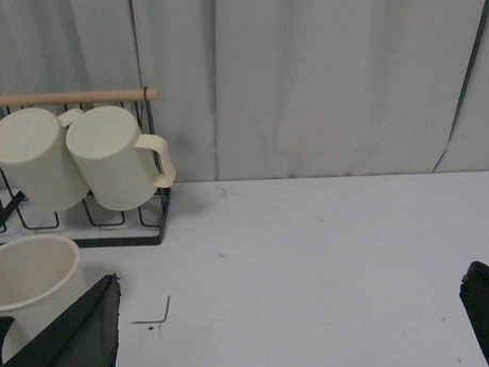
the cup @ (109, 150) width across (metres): 0.087
